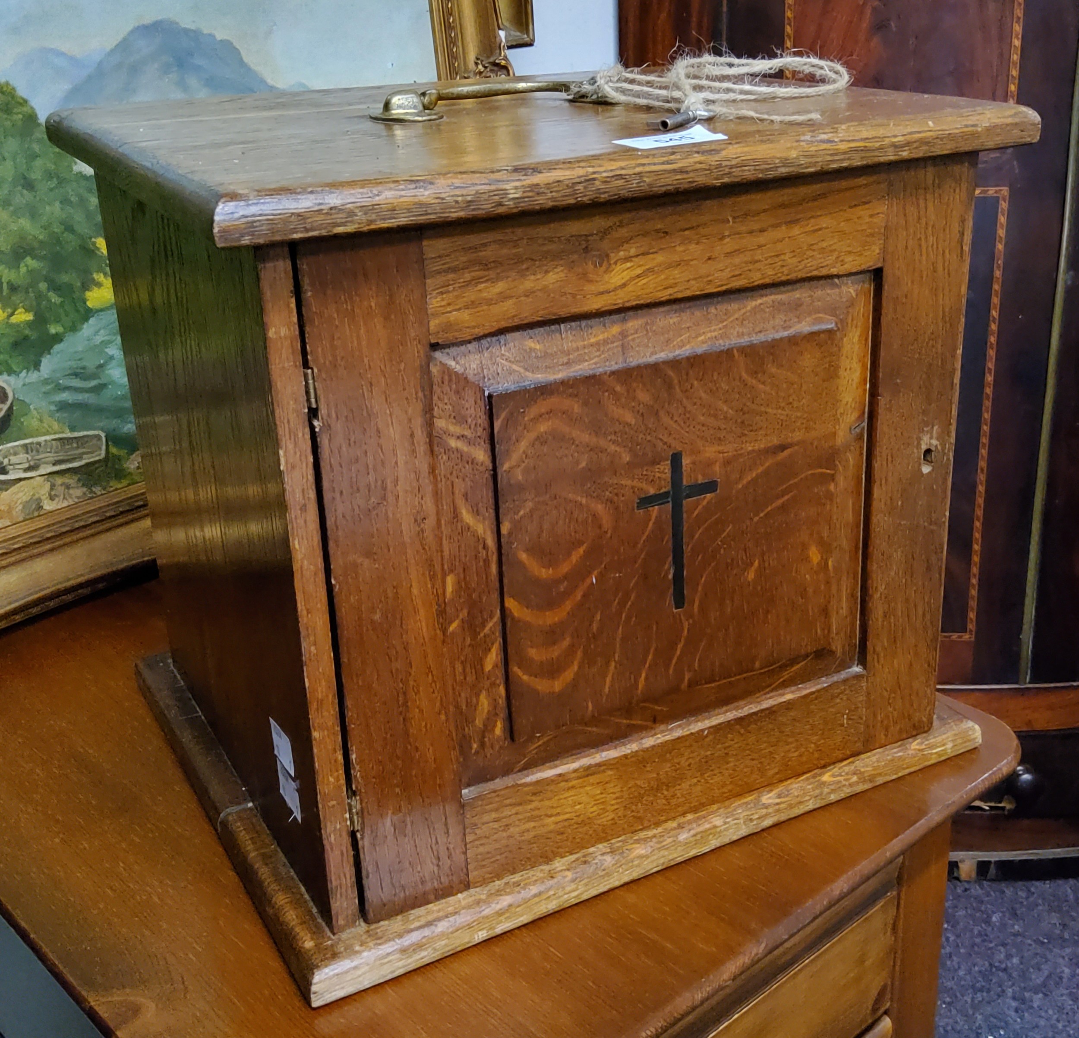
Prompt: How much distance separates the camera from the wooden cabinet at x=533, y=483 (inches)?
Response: Around 30.2 in

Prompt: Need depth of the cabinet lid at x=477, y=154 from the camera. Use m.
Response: Around 0.742 m

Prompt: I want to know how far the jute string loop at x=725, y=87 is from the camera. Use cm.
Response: Around 85.6 cm

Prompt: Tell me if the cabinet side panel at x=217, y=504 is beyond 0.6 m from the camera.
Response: Yes

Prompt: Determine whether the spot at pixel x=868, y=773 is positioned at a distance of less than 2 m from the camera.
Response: Yes

